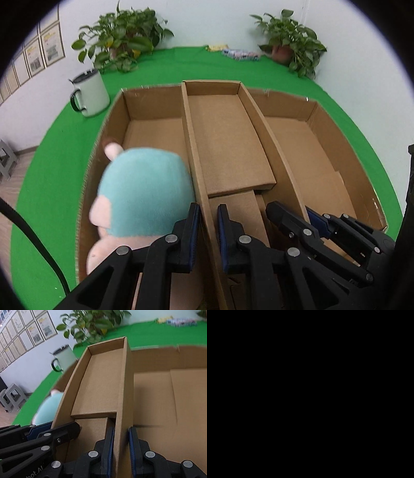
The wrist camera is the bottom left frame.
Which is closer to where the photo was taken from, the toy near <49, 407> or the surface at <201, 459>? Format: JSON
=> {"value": "surface at <201, 459>"}
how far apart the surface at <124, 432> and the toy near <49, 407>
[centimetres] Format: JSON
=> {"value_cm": 17.5}
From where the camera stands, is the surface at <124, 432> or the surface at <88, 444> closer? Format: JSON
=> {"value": "surface at <124, 432>"}
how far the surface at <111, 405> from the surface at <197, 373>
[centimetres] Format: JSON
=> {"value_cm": 28.8}
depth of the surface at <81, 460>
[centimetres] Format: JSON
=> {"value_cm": 6.9}
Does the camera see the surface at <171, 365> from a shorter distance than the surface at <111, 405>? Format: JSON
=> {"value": false}
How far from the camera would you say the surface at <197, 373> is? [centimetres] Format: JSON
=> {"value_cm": 26.8}
